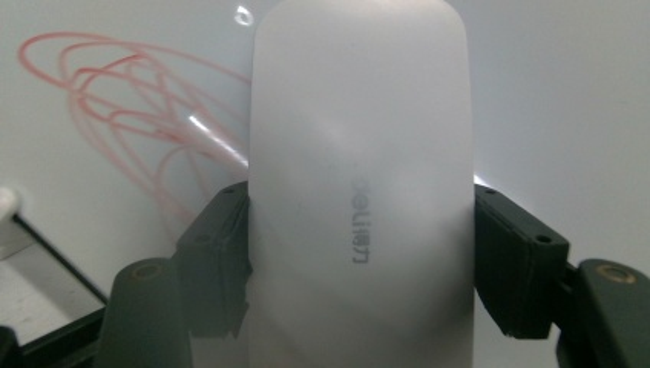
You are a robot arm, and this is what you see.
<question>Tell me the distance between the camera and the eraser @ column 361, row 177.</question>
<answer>approx. 8.4 centimeters</answer>
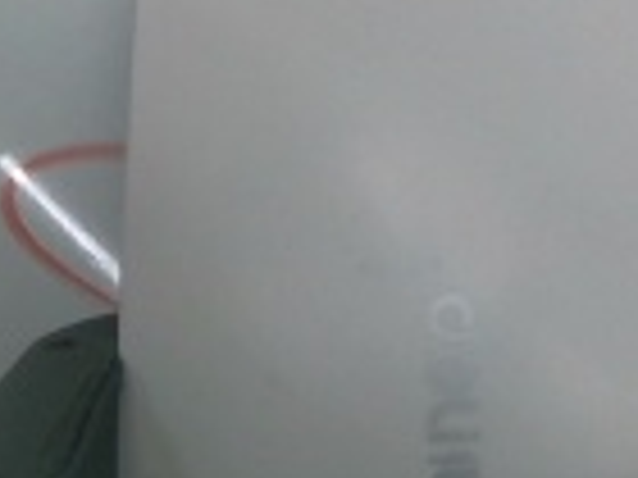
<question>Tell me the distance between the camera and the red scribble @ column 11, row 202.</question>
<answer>approx. 12.5 centimeters</answer>
